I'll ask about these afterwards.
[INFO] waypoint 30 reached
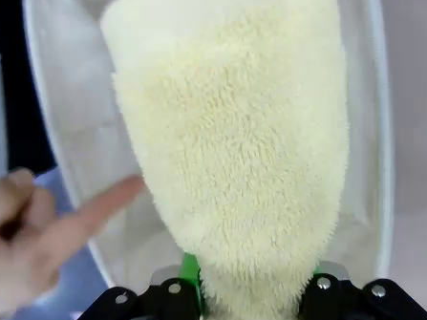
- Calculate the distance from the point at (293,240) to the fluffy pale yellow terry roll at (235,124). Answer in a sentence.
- Going straight from the point at (293,240) to the fluffy pale yellow terry roll at (235,124) covers 4.0 cm.
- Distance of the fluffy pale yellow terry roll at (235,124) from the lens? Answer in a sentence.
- The fluffy pale yellow terry roll at (235,124) lies at roughly 9.4 cm from the camera.
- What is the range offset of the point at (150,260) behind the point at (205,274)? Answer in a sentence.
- The point at (150,260) is more remote from the camera than the point at (205,274) by 19.5 cm.
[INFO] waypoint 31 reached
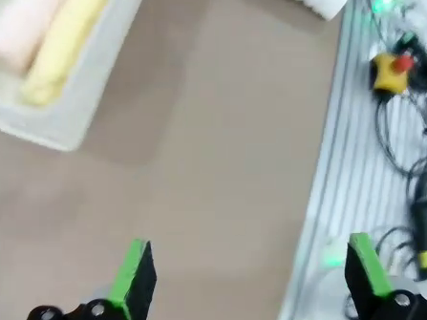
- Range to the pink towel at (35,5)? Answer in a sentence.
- The pink towel at (35,5) appears at a camera distance of 34.4 cm.
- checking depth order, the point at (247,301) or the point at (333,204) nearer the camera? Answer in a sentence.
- In the comparison between the point at (247,301) and the point at (333,204), the closer to the camera is the point at (247,301).
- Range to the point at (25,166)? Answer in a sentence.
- From the look of it, the point at (25,166) is 38.4 cm from the camera.
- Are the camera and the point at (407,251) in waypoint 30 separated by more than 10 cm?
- Yep.
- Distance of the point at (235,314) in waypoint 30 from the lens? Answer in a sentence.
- The depth of the point at (235,314) in waypoint 30 is 11.3 cm.
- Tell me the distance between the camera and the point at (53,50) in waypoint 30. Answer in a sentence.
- Measured from the camera, the point at (53,50) in waypoint 30 is 22.9 cm away.
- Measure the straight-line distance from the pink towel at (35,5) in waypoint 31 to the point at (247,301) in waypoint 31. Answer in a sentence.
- The distance from the pink towel at (35,5) in waypoint 31 to the point at (247,301) in waypoint 31 is 45.6 cm.
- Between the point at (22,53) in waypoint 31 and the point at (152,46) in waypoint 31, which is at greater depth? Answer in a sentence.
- Of the point at (22,53) in waypoint 31 and the point at (152,46) in waypoint 31, the camera is farther from the point at (152,46) in waypoint 31.
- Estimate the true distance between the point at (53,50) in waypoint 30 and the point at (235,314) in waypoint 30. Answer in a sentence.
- The distance separating the point at (53,50) in waypoint 30 and the point at (235,314) in waypoint 30 is roughly 21.7 cm.
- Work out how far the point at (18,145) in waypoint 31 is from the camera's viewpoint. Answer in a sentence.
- The point at (18,145) in waypoint 31 is at a depth of 38.5 cm.
